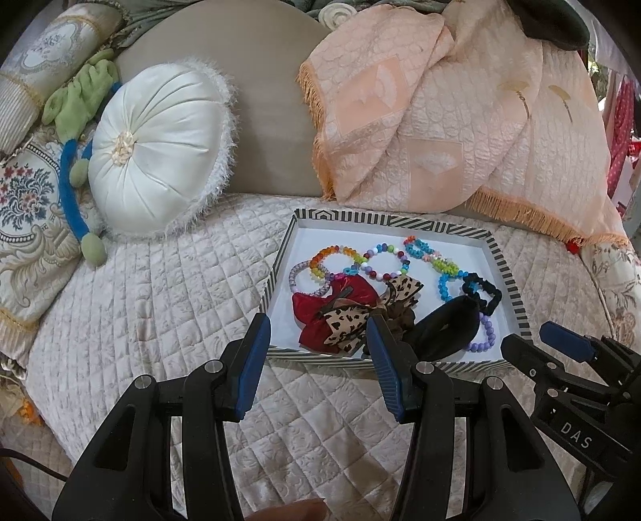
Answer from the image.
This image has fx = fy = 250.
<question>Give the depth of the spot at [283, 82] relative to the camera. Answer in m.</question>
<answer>roughly 0.37 meters</answer>
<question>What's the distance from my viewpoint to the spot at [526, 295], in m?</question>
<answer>roughly 0.29 meters</answer>
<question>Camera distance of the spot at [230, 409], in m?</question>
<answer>roughly 0.06 meters</answer>
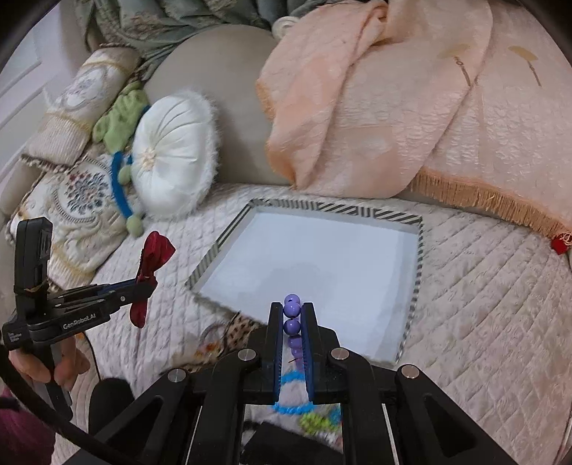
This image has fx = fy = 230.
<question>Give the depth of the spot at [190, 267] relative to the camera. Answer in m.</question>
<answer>roughly 0.43 meters</answer>
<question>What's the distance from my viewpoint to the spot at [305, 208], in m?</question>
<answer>roughly 0.41 meters</answer>
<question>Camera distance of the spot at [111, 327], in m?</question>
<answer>roughly 0.36 meters</answer>
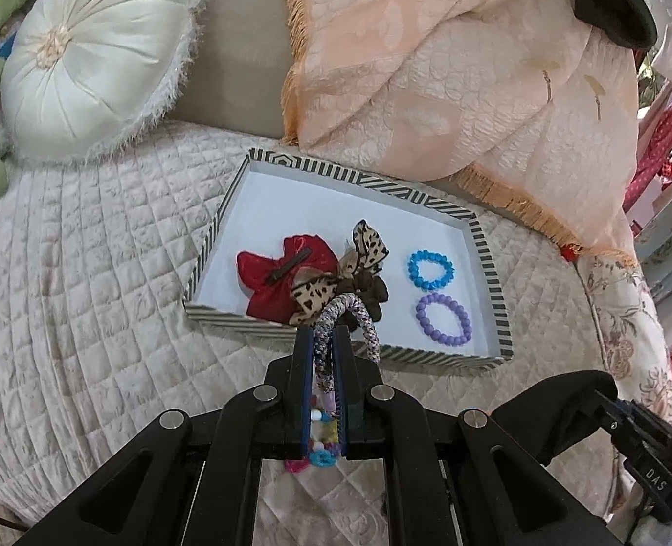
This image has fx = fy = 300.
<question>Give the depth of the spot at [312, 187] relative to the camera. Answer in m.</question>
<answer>roughly 0.38 meters</answer>
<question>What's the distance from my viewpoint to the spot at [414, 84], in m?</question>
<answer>roughly 0.37 meters</answer>
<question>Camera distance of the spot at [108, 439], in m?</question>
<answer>roughly 0.16 meters</answer>
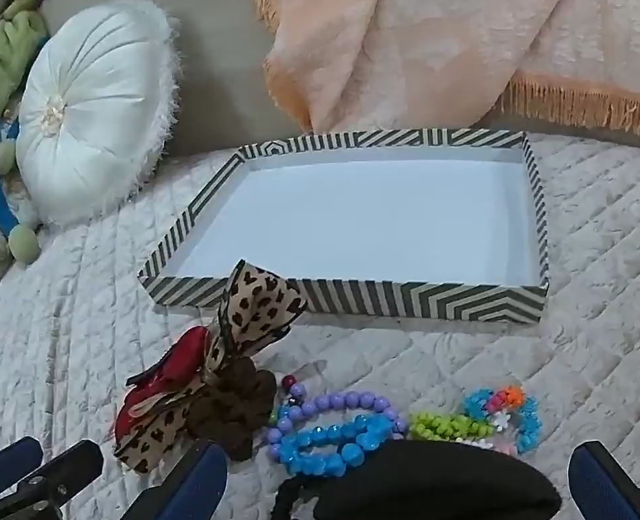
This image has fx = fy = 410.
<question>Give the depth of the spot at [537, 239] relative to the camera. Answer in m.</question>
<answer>roughly 0.28 meters</answer>
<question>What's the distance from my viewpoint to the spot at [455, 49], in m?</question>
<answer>roughly 0.41 meters</answer>
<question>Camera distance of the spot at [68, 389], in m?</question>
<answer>roughly 0.32 meters</answer>
